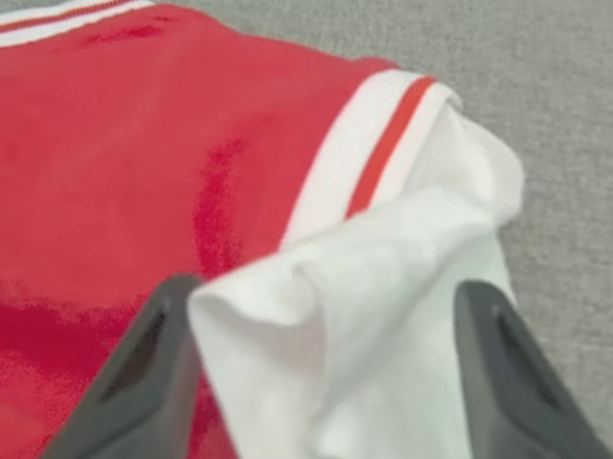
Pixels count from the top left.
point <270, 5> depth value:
228 mm
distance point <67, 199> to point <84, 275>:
23 mm
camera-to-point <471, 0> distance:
235 mm
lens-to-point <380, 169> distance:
144 mm
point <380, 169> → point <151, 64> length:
73 mm
